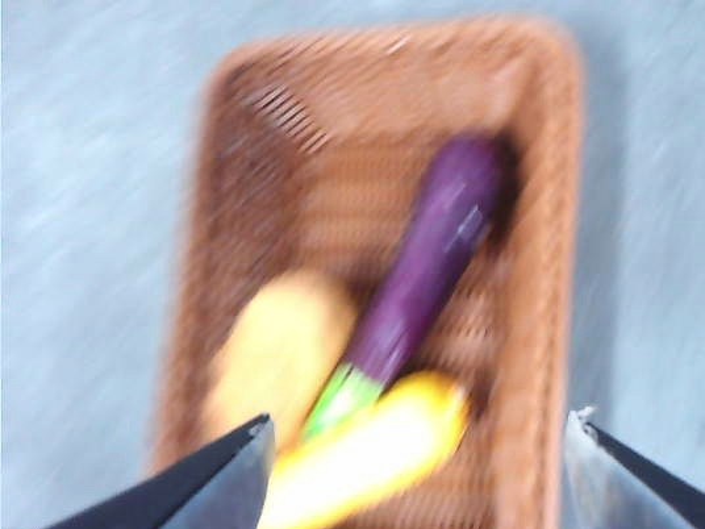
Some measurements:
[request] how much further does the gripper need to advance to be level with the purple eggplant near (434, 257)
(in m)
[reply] 0.147m.
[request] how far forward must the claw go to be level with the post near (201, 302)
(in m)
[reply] Post not found.
